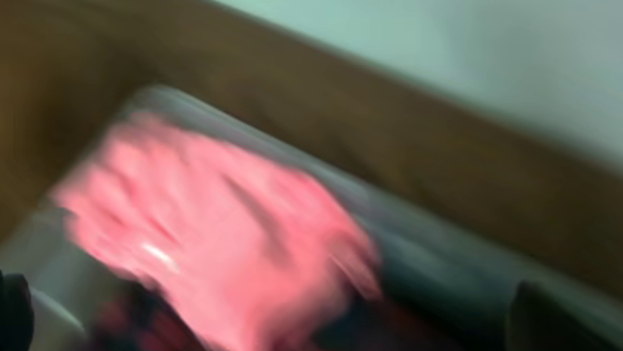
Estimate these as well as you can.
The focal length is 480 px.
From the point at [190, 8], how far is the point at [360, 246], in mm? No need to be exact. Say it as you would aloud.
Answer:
four hundred twenty-eight millimetres
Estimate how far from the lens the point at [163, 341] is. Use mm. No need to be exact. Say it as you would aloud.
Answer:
three hundred sixty-eight millimetres
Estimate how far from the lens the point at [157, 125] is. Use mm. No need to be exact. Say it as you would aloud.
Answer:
three hundred sixty-eight millimetres
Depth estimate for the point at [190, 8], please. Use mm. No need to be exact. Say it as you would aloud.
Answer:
six hundred eleven millimetres
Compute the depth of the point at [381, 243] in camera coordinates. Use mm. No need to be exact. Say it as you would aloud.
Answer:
three hundred fifty millimetres
